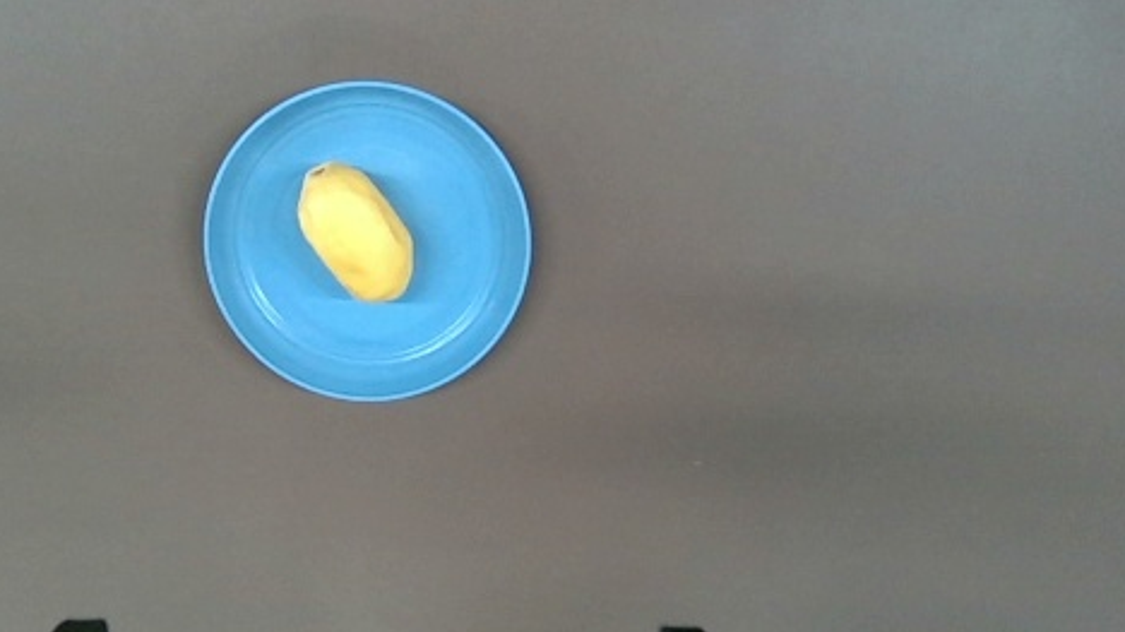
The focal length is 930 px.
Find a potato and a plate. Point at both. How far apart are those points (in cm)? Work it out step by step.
Potato: pixel (356, 234), depth: about 52.9 cm
Plate: pixel (462, 188), depth: about 56.7 cm
Offset across the image: about 6.8 cm
Depth offset = 56.7 - 52.9 = 3.8 cm
Total distance = sqrt(offset across the image^2 + depth offset^2) = sqrt(6.8^2 + 3.8^2) = 7.8 cm
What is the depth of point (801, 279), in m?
0.583
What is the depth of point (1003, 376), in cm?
59.3
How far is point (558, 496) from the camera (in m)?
0.617
